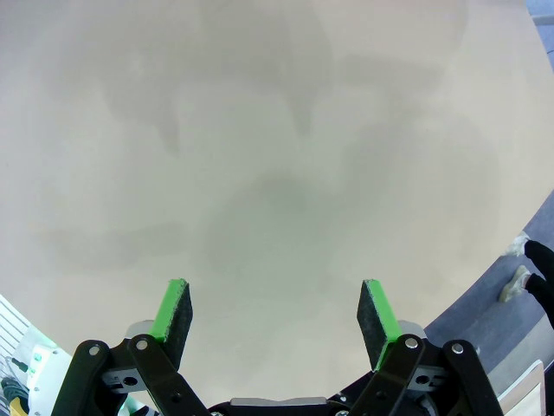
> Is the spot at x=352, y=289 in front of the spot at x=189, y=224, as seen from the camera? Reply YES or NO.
NO
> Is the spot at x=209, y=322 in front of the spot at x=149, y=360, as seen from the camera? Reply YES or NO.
NO
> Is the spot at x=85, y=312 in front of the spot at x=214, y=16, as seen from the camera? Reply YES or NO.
NO
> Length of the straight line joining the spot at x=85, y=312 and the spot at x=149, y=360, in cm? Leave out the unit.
21.6
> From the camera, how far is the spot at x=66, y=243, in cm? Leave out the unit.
21.3
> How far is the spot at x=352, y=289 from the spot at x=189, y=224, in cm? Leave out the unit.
15.2
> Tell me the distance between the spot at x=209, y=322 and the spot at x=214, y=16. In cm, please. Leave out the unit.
24.2
